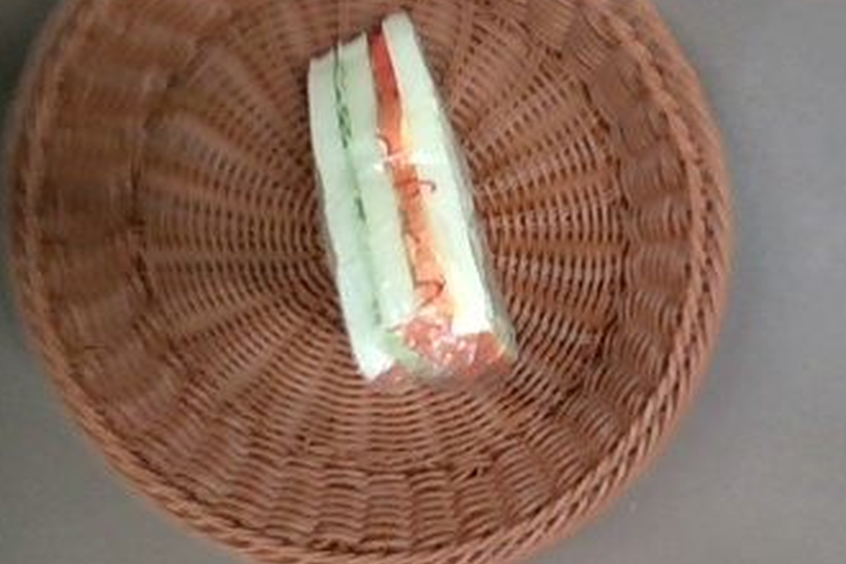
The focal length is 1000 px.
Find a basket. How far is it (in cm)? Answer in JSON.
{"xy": [183, 349], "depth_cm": 45.4}
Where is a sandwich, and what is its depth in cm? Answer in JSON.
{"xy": [406, 211], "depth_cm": 35.1}
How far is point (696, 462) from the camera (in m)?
0.482
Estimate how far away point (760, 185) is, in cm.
44.3
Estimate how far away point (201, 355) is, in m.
0.454
